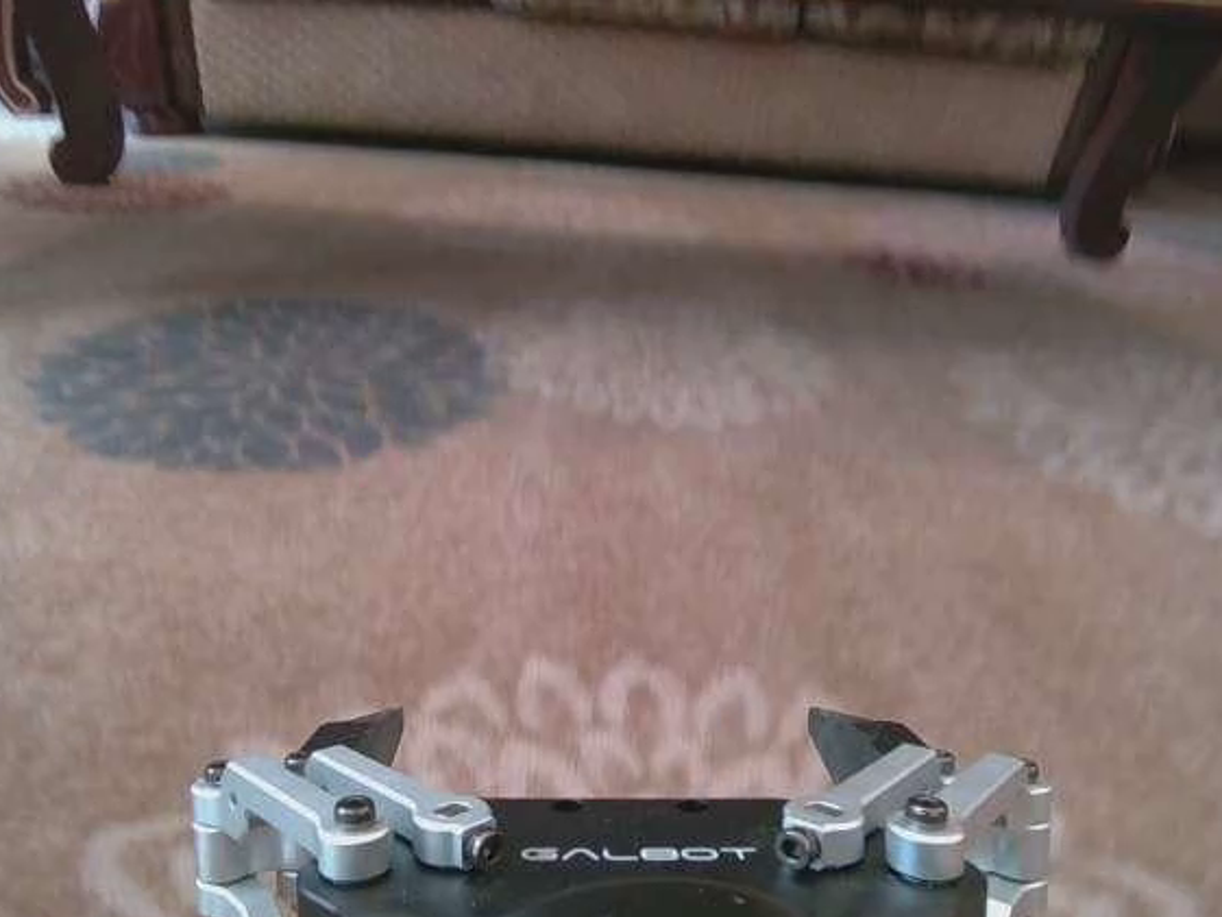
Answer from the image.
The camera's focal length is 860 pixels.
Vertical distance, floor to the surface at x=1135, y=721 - 0.0cm
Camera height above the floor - 27.4cm
